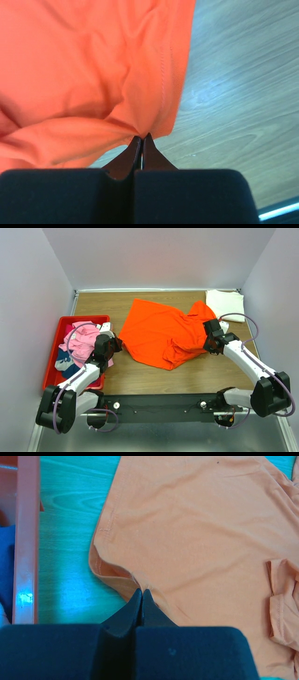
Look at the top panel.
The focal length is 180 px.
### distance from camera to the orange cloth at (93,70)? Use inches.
8.2 inches

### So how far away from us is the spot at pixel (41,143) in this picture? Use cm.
21.4 centimeters

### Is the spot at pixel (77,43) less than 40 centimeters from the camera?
yes

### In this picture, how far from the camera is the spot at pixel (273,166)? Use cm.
24.5 centimeters

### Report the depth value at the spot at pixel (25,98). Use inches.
8.8 inches

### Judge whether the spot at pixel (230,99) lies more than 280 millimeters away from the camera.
no

